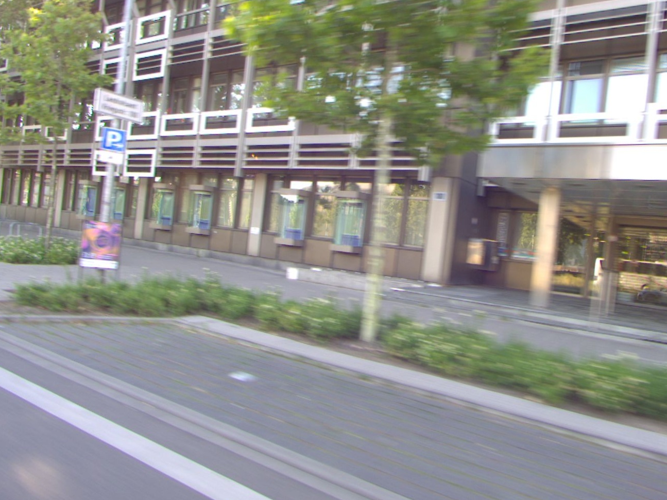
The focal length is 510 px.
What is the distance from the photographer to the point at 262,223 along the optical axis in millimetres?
19220

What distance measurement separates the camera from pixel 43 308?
8.02 m

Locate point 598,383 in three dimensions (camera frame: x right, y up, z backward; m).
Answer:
(2.74, -1.33, -5.03)

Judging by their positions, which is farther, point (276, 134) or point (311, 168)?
point (276, 134)

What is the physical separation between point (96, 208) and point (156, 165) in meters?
6.77

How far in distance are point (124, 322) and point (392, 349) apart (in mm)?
3966

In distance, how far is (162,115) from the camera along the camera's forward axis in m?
21.6

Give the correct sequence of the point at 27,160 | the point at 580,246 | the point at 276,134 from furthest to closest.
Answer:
the point at 27,160 → the point at 276,134 → the point at 580,246

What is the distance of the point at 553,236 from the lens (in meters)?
10.8

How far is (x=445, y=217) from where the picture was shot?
14.7 meters

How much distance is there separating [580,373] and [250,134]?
15.1 metres

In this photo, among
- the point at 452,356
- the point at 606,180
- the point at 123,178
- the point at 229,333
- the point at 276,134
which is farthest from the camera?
the point at 123,178

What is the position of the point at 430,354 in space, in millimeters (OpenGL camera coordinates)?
(1187, -1230, -6128)

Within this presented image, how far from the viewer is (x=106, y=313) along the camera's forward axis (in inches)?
328

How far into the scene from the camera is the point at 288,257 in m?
18.3

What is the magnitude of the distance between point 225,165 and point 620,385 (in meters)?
17.8

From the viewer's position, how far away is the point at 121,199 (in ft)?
82.6

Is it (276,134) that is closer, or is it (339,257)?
(339,257)

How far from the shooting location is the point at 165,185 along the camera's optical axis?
73.0 ft

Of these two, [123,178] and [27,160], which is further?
[27,160]

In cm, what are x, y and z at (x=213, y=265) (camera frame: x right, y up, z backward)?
(-420, -54, -1835)

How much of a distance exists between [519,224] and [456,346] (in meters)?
11.3

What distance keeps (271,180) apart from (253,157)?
1.16m
